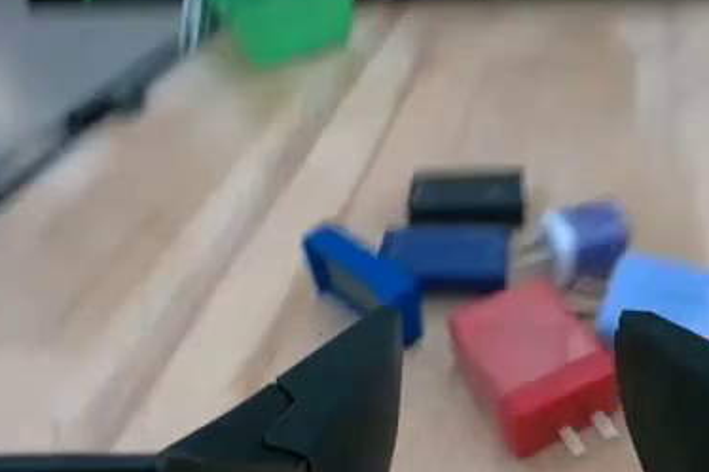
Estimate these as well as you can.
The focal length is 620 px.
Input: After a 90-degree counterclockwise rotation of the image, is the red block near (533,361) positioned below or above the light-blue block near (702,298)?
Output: below
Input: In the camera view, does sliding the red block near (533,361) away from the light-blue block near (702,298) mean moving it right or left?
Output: left
